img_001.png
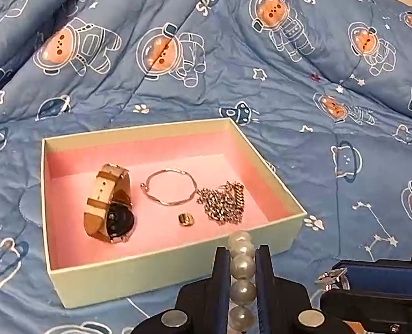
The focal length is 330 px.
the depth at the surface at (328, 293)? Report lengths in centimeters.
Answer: 14.1 centimeters
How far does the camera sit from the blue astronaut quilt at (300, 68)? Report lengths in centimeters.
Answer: 52.6 centimeters
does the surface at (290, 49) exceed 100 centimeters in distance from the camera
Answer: nope
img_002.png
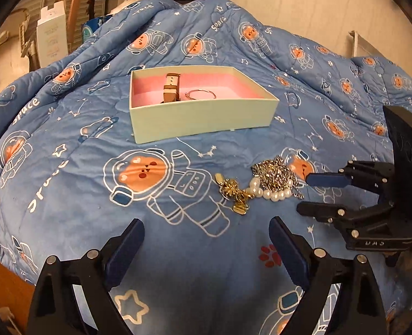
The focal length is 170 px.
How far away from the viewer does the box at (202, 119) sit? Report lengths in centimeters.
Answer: 19.3 centimeters
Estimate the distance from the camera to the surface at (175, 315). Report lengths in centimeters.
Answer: 7.7 centimeters
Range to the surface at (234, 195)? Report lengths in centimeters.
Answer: 15.2 centimeters
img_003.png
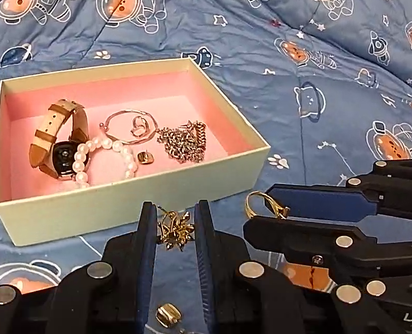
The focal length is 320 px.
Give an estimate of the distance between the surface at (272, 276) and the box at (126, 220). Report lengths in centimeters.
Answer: 15.6 centimeters
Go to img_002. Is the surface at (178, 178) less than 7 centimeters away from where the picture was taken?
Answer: nope
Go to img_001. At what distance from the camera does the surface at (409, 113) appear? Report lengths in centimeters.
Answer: 52.1 centimeters
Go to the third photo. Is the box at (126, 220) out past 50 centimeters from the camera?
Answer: nope
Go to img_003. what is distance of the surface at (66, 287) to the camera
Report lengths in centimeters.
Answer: 7.1 centimeters
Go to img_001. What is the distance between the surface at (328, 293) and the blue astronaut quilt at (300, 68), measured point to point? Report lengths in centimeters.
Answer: 46.0 centimeters
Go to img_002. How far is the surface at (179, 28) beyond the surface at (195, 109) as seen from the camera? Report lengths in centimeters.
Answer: 13.8 centimeters
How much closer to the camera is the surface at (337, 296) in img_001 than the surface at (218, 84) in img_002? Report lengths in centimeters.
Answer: 18.1 centimeters
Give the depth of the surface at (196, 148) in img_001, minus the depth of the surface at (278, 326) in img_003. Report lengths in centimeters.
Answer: 29.8 centimeters
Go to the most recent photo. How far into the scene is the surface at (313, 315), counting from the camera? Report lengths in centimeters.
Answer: 7.2 centimeters
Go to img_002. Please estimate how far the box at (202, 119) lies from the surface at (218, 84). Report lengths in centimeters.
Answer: 17.2 centimeters
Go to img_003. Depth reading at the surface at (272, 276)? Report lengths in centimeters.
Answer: 8.1 centimeters
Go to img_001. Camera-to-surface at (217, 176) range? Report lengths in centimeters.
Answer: 34.8 centimeters
